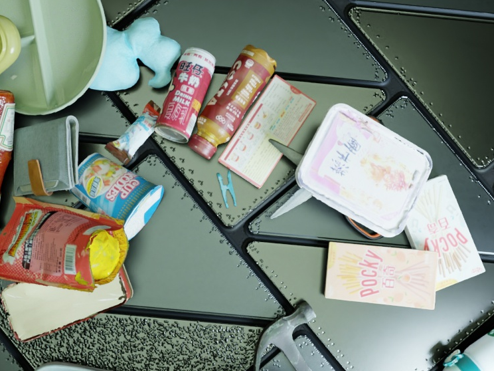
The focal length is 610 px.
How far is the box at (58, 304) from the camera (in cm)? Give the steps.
Edge pixels: (8, 316), (128, 276)
Real size ≈ 18.1 cm
Apparent size = √((128 − 8)² + (316 − 276)²) = 126 px
Distance from the camera = focal length × real size / apparent size = 610 × 18.1 / 126 = 87.6 cm
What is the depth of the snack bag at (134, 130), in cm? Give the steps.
Edge pixels: (161, 109), (114, 156)
Real size ≈ 9.9 cm
Apparent size = √((161 − 114)² + (156 − 109)²) = 66 px
Distance from the camera = focal length × real size / apparent size = 610 × 9.9 / 66 = 91.5 cm
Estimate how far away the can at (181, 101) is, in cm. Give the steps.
Edge pixels: (202, 49), (169, 141)
Real size ≈ 14.3 cm
Apparent size = √((202 − 169)² + (141 − 49)²) = 98 px
Distance from the camera = focal length × real size / apparent size = 610 × 14.3 / 98 = 89.0 cm
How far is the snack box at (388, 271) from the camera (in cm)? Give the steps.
Edge pixels: (326, 270), (435, 281)
Real size ≈ 16.2 cm
Apparent size = √((435 − 326)² + (281 − 270)²) = 110 px
Distance from the camera = focal length × real size / apparent size = 610 × 16.2 / 110 = 89.8 cm
